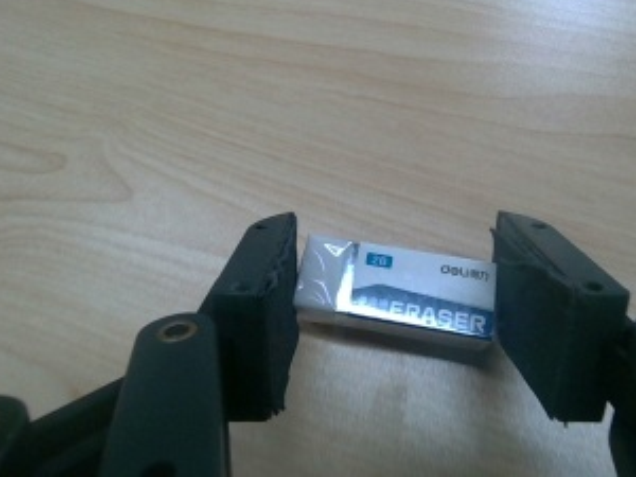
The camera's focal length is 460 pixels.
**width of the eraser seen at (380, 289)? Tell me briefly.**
Probably around 16 millimeters.

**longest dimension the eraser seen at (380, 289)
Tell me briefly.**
Around 36 millimeters long.

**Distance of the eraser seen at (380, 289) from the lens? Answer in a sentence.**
The eraser seen at (380, 289) sits about 84 millimeters away.

